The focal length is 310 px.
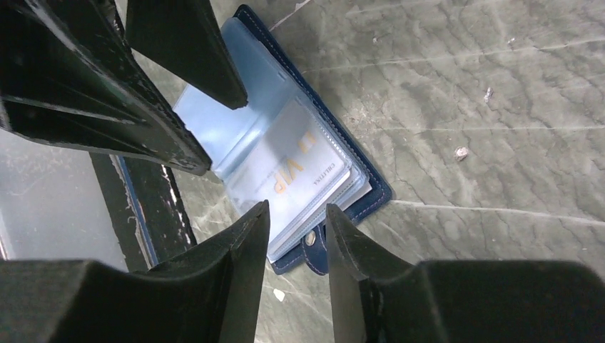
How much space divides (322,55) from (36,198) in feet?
1.633

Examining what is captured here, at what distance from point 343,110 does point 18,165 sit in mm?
544

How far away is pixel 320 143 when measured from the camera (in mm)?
177

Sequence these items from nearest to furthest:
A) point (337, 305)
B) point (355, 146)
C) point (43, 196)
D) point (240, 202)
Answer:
point (337, 305) → point (355, 146) → point (240, 202) → point (43, 196)

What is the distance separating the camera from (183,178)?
0.269 meters

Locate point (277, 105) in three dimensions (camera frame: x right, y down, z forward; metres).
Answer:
(-0.019, -0.040, 0.194)

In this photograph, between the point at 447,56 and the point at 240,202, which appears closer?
the point at 447,56

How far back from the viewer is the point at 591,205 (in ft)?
0.429

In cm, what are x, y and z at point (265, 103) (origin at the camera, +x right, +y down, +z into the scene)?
(-2.7, -4.3, 19.9)

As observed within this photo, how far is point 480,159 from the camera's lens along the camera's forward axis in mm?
150

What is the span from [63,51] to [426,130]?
6.40 inches

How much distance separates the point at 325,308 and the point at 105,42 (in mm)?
192

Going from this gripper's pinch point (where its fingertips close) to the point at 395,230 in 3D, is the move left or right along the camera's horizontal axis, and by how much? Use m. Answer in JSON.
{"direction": "right", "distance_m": 0.056}

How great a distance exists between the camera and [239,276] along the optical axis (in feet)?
0.266

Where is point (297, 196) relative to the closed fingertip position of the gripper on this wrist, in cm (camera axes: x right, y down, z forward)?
(-0.1, -0.3, 4.0)

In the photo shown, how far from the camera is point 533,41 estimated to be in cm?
13.3

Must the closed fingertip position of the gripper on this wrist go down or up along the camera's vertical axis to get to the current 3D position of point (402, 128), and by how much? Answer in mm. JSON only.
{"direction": "up", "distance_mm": 41}

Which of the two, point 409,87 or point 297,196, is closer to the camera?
point 409,87

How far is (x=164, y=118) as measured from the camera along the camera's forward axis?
0.441 feet

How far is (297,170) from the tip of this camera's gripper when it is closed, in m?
0.043

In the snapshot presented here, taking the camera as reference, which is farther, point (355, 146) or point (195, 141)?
point (355, 146)

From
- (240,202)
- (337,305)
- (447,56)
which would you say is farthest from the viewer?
(240,202)

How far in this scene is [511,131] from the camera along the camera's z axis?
14.2 cm

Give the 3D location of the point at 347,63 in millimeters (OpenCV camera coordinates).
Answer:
(22, -61, 178)

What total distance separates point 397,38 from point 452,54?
0.030m

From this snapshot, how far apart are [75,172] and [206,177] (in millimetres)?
227

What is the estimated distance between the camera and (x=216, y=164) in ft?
0.758
